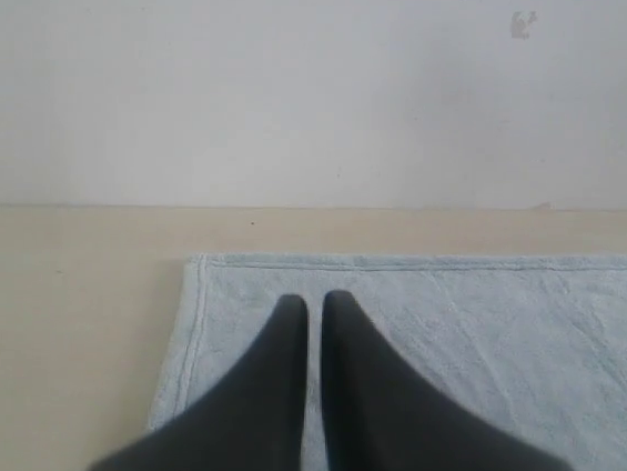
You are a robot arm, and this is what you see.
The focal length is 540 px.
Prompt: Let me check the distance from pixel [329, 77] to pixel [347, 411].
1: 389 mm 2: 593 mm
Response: 2

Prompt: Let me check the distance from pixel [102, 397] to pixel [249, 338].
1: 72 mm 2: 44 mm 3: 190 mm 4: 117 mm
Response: 4

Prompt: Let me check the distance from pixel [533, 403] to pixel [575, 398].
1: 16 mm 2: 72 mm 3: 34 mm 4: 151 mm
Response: 3

